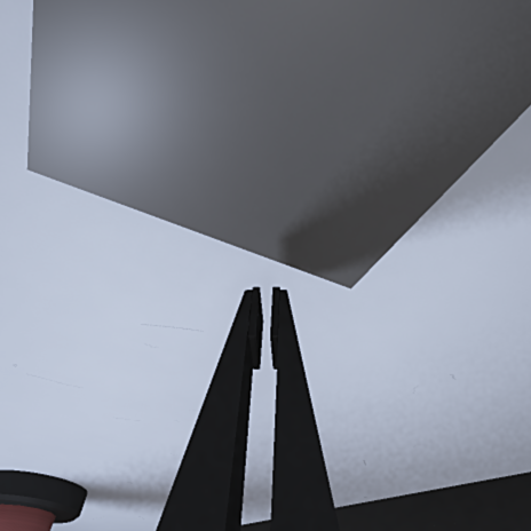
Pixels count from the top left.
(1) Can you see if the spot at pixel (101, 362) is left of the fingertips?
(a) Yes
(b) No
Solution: (a)
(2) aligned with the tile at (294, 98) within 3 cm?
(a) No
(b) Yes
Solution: (a)
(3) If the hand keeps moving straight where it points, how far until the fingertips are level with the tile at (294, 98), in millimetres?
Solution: 11 mm.
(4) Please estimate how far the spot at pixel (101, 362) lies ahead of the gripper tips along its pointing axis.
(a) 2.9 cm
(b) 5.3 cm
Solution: (a)
